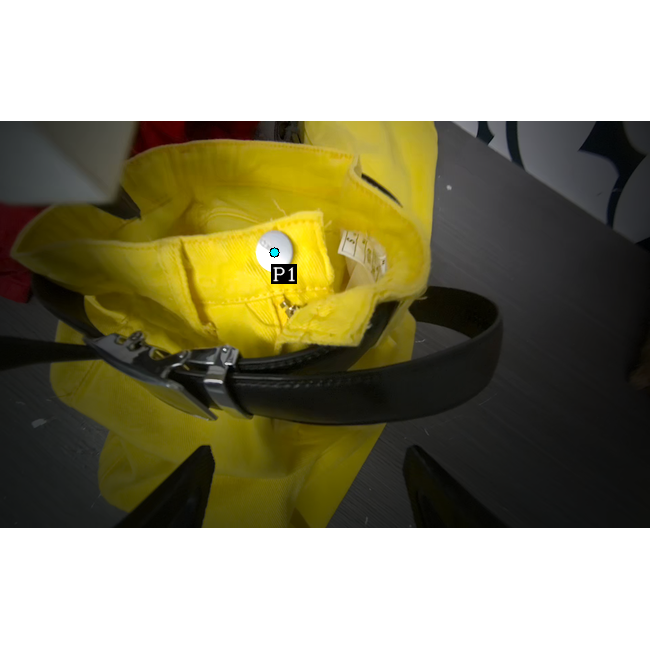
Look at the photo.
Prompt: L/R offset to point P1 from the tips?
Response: 2.1 centimetres left

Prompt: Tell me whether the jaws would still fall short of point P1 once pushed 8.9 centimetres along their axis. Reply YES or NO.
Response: NO

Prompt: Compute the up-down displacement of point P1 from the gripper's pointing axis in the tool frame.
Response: 6.8 centimetres up

